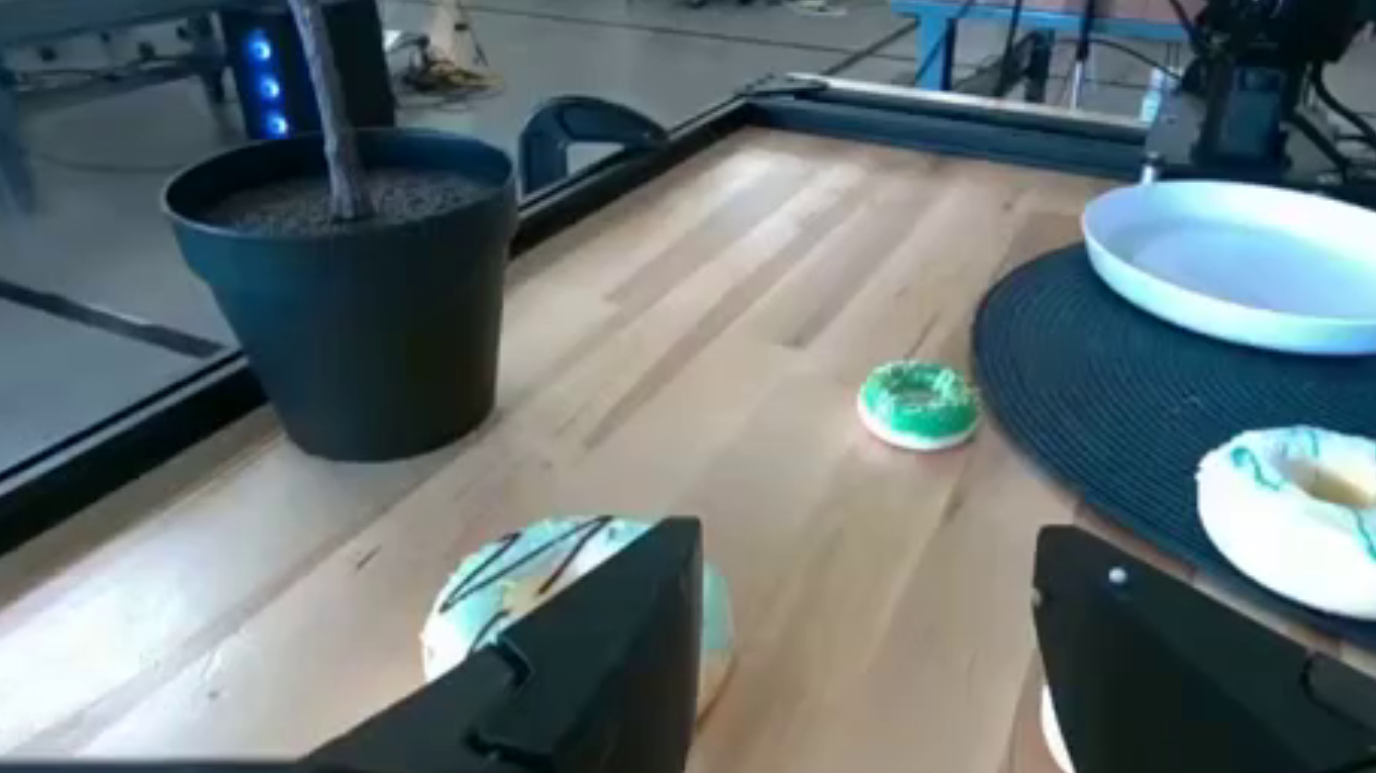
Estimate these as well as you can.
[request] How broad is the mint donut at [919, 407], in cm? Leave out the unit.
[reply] 5
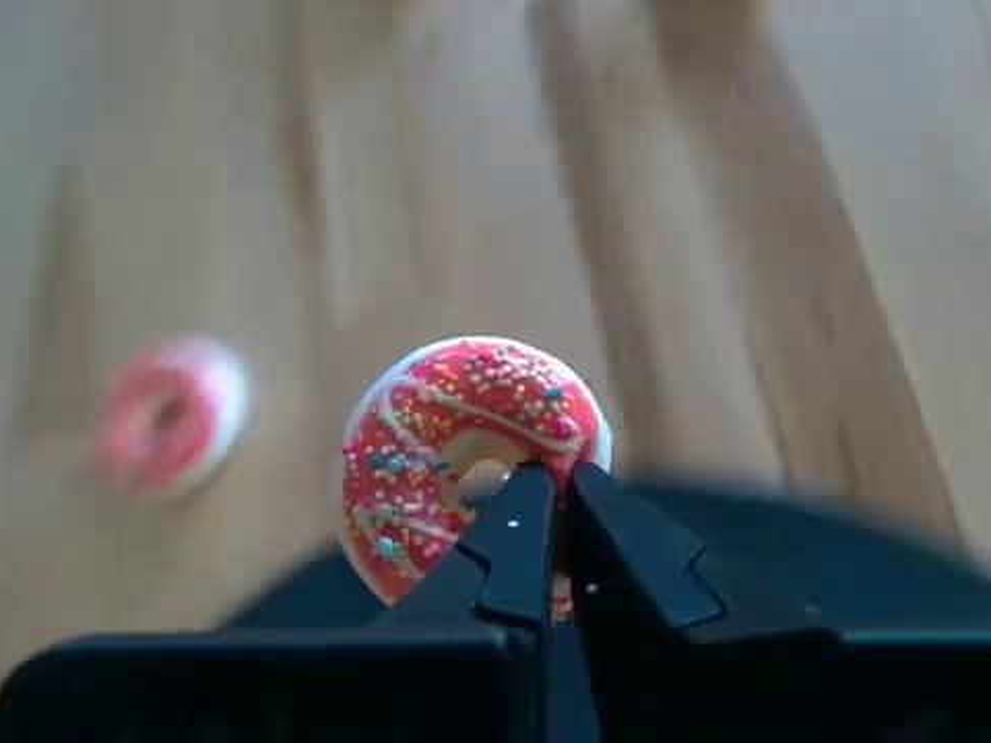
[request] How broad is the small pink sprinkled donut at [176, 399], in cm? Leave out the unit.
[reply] 4
